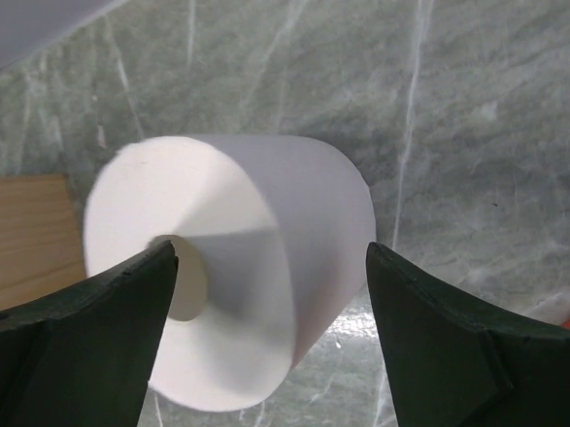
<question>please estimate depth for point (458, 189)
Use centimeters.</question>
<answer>18.7</answer>
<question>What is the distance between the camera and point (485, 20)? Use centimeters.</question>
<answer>16.9</answer>
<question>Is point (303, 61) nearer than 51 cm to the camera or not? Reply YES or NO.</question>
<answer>YES</answer>
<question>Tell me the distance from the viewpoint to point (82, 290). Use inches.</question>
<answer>3.7</answer>
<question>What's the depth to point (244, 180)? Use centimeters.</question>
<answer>12.5</answer>
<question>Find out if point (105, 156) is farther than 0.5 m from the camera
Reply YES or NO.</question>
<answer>NO</answer>
